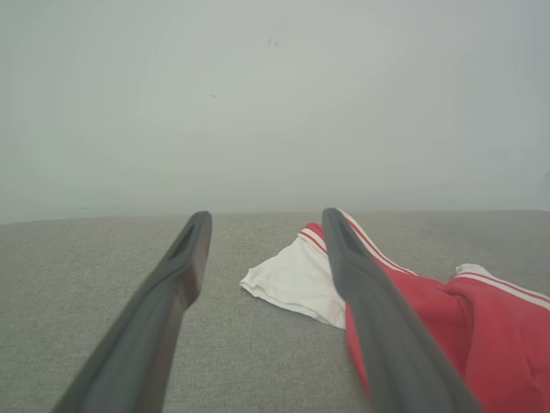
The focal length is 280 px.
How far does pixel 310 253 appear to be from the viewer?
35.3 cm

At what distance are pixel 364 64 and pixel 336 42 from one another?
0.07m

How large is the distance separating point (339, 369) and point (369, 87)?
0.49 metres

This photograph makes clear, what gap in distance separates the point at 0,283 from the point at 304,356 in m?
0.32

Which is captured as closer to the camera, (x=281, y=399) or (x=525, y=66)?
(x=281, y=399)

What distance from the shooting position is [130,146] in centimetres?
53.4

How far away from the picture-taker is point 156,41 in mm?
459

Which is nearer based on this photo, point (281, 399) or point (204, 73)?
point (281, 399)

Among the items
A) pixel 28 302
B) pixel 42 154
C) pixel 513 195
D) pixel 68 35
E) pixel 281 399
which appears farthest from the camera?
pixel 513 195

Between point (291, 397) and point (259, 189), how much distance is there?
43.8cm

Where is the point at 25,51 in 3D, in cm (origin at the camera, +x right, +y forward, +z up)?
(-41.1, 44.1, 25.4)

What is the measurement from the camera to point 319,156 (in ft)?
1.92

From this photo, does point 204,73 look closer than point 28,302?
No

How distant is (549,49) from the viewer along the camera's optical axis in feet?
1.77

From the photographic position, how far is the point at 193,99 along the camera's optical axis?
0.51 metres

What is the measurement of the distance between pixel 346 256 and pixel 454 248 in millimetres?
372

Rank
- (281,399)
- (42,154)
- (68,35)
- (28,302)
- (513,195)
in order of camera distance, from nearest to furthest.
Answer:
(281,399), (28,302), (68,35), (42,154), (513,195)

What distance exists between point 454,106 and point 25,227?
802mm

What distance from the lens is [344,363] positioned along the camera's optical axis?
0.748 ft

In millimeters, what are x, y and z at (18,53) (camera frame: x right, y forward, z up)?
(-423, 440, 252)

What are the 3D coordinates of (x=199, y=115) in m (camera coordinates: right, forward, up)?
(-0.141, 0.521, 0.169)

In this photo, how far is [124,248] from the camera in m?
0.35

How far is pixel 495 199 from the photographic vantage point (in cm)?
70.3
